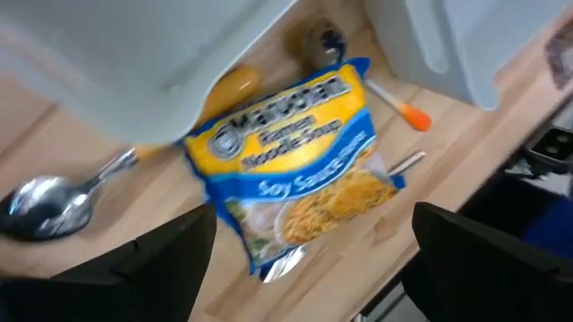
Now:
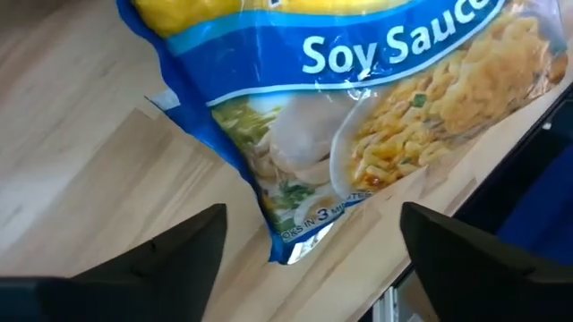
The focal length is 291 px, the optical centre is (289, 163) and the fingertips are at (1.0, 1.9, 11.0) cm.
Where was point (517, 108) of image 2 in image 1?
[374, 206]
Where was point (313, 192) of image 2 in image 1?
[268, 242]
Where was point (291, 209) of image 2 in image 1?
[258, 250]
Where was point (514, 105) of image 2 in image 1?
[370, 204]
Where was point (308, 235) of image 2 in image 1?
[268, 262]
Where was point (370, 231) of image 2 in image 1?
[336, 265]
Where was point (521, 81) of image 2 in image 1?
[370, 194]
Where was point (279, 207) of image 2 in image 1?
[253, 247]
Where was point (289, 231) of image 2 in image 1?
[257, 261]
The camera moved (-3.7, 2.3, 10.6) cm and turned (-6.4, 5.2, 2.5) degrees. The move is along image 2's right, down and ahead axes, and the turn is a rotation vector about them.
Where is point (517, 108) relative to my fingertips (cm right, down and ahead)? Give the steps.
In image 1: (374, 206)
Lens distortion: small
Corrected for the turn = (374, 206) rotated by (6.4, -5.2, -2.5) degrees = (346, 170)
Disparity in x = 346 - 517 = -171 px
Pixels from centre = 346 - 289 = 57 px
Depth = (focal length * move right - pixels from centre * move ahead) / disparity = (291 * (-3.7) - 57 * 10.6) / (-171) = (-1076.7 - 604.2) / (-171) = -1680.9 / (-171) = 9.8 cm
Right of the camera = (x - centre x) * depth / focal length = (517 - 289) * 9.8 / 291 = 7.7 cm
Down from the camera = (y - centre y) * depth / focal length = (108 - 163) * 9.8 / 291 = -1.9 cm
Offset = (right, down, depth) - fingertips = (7.7, -1.9, 9.8) - (1.0, 1.9, 11.0) = (6.7, -3.8, -1.2) cm
Between the fingers? no
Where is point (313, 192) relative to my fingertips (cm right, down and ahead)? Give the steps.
In image 1: (268, 242)
Lens distortion: small
Corrected for the turn = (268, 242) rotated by (6.4, -5.2, -2.5) degrees = (245, 210)
Disparity in x = 245 - 313 = -68 px
Pixels from centre = 245 - 289 = -44 px
Depth = (focal length * move right - pixels from centre * move ahead) / disparity = (291 * (-3.7) - (-44) * 10.6) / (-68) = (-1076.7 - (-466.4)) / (-68) = -610.3 / (-68) = 9.0 cm
Right of the camera = (x - centre x) * depth / focal length = (313 - 289) * 9.0 / 291 = 0.7 cm
Down from the camera = (y - centre y) * depth / focal length = (192 - 163) * 9.0 / 291 = 0.9 cm
Offset = (right, down, depth) - fingertips = (0.7, 0.9, 9.0) - (1.0, 1.9, 11.0) = (-0.3, -1.0, -2.0) cm
Between the fingers? maybe
